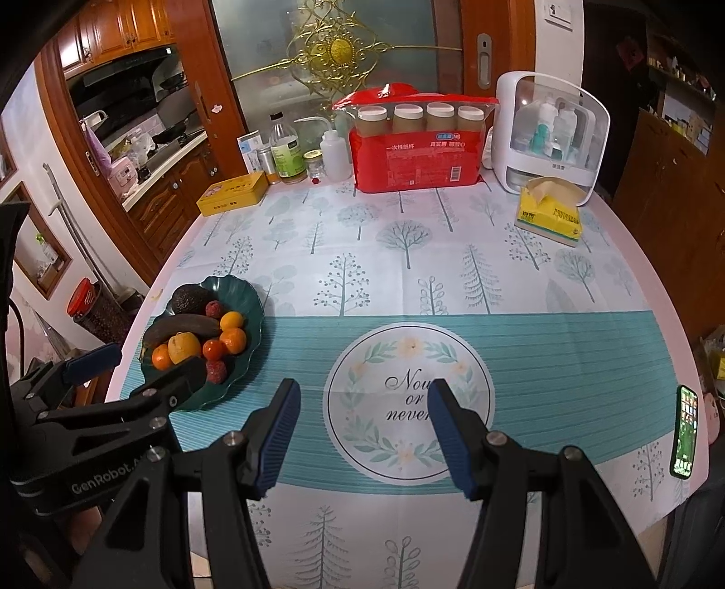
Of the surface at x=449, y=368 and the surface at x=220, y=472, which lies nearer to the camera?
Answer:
surface at x=220, y=472
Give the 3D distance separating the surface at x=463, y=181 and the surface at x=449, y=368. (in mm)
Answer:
435
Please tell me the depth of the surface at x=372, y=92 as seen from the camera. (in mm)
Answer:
394
